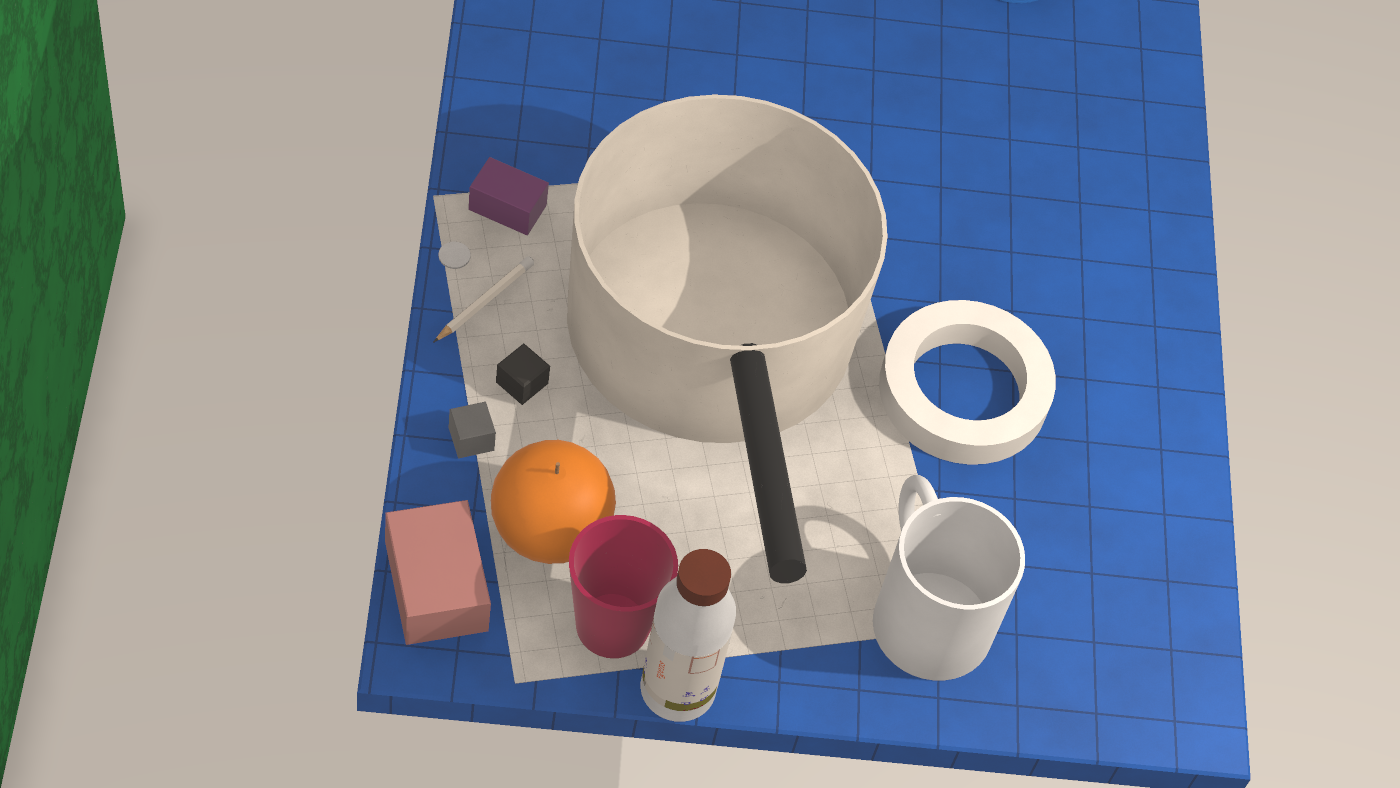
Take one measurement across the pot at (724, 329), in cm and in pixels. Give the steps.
Real size ~ 18.5 cm
Opposite edges: (568, 291), (848, 360)
Size in the image = sqrt((848 - 568)**2 + (360 - 291)**2) = 288 px
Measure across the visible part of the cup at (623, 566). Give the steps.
Real size ~ 8.9 cm
Opposite edges: (623, 515), (623, 656)
Size in the image = 656 - 515 = 141 px
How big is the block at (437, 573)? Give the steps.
Real size ~ 8.1 cm
Opposite edges: (424, 507), (450, 637)
Size in the image = sqrt((450 - 424)**2 + (637 - 507)**2) = 133 px
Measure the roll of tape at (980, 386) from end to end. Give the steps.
Real size ~ 11.2 cm
Opposite edges: (885, 355), (1048, 409)
Size in the image = sqrt((1048 - 885)**2 + (409 - 355)**2) = 172 px
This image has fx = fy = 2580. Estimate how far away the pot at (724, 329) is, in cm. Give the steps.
Depth = focal length * real size / size in the image = 2580 * 18.5 / 288 = 165.7 cm
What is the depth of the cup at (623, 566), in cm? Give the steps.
Depth = focal length * real size / size in the image = 2580 * 8.9 / 141 = 162.9 cm
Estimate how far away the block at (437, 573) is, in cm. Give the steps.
Depth = focal length * real size / size in the image = 2580 * 8.1 / 133 = 157.1 cm
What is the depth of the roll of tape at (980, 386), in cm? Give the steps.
Depth = focal length * real size / size in the image = 2580 * 11.2 / 172 = 168.0 cm
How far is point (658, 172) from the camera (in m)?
1.733
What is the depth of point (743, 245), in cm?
176.0
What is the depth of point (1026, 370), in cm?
170.5
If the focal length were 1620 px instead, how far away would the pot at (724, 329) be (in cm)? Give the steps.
Depth = focal length * real size / size in the image = 1620 * 18.5 / 288 = 104.1 cm
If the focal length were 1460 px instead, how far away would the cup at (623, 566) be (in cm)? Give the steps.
Depth = focal length * real size / size in the image = 1460 * 8.9 / 141 = 92.2 cm
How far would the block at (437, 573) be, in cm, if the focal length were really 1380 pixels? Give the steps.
Depth = focal length * real size / size in the image = 1380 * 8.1 / 133 = 84.0 cm
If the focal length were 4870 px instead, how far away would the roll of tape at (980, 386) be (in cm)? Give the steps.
Depth = focal length * real size / size in the image = 4870 * 11.2 / 172 = 317.1 cm
